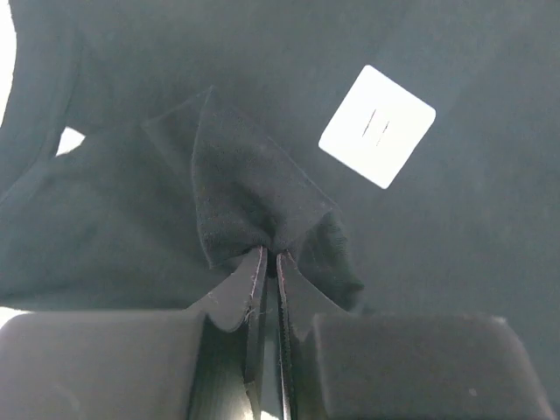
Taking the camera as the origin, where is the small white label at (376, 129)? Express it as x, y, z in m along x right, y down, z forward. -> (0.059, -0.048, 0.194)
